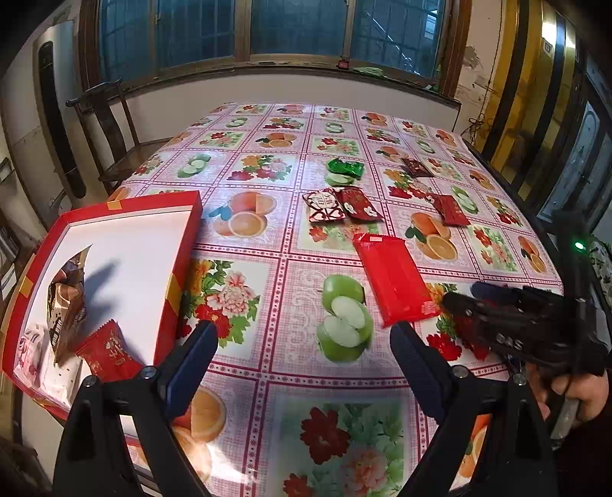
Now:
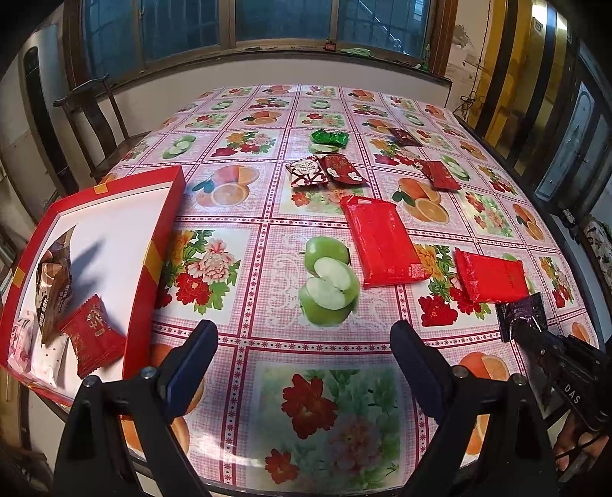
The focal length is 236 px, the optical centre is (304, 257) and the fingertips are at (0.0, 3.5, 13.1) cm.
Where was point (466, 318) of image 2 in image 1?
[469, 354]
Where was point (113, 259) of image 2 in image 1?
[129, 284]
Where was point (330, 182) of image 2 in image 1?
[347, 218]
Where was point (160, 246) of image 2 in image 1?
[180, 277]
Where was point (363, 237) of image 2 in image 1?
[378, 276]
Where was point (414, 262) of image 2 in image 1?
[426, 300]
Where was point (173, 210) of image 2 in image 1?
[191, 237]
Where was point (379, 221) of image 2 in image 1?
[393, 260]
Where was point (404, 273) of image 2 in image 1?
[415, 312]
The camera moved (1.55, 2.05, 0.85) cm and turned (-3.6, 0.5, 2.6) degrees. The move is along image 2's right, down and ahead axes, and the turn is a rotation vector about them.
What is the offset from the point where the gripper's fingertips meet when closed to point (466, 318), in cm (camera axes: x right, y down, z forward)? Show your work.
Same point in image 1: (469, 354)
Lens distortion: too large to triangulate
Depth by eye ≈ 16.7 cm
Right of the camera ≈ 14.2 cm
Down from the camera ≈ 5.4 cm
From the fingertips = (right, down, depth) - fingertips = (14.2, 5.4, 16.7) - (0.0, 3.5, 13.1) = (14.2, 1.9, 3.6) cm
Is that point where the fingertips would close? no
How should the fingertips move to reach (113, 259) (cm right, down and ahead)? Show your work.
Same point in image 1: (129, 284)
Lens distortion: too large to triangulate
Depth by eye ≈ 17.9 cm
Right of the camera ≈ -19.2 cm
Down from the camera ≈ 0.3 cm
From the fingertips = (right, down, depth) - fingertips = (-19.2, 0.3, 17.9) - (0.0, 3.5, 13.1) = (-19.2, -3.2, 4.8) cm
Is that point where the fingertips would close? no
